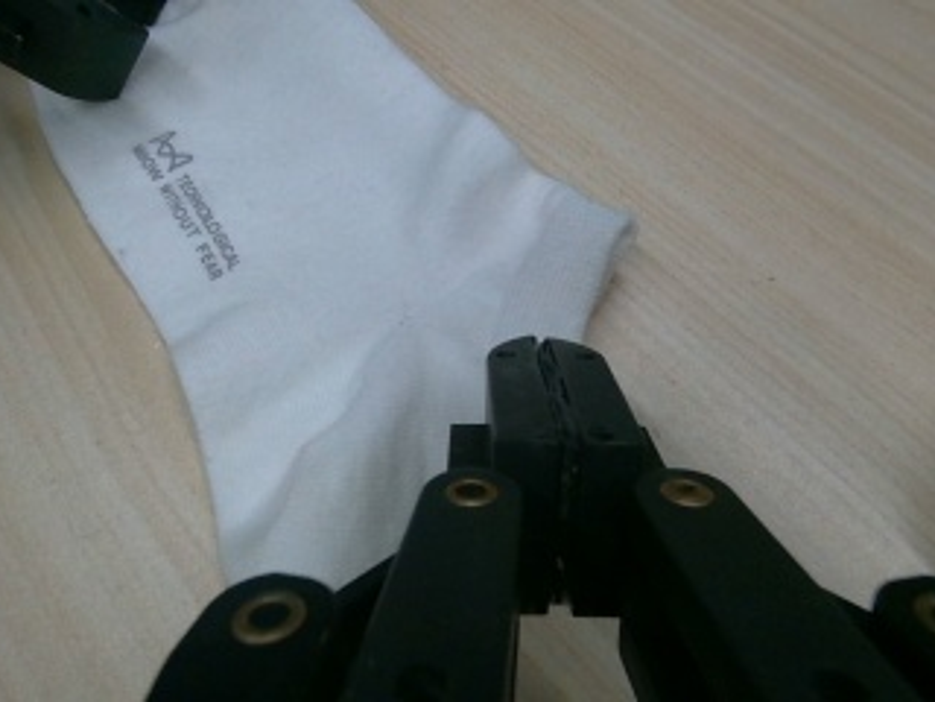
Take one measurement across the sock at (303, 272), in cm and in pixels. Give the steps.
Physical size ~ 8.5 cm
Opposite edges: (160, 332), (541, 175)
Apparent size = sqrt((541 - 160)**2 + (332 - 175)**2) = 412 px
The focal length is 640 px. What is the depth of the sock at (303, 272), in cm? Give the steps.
Distance = focal length * physical size / apparent size = 640 * 8.5 / 412 = 13.2 cm
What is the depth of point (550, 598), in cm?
7.7
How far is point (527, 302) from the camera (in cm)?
10.8
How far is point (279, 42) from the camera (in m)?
0.16
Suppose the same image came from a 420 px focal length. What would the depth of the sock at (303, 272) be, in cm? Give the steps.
Distance = focal length * physical size / apparent size = 420 * 8.5 / 412 = 8.7 cm
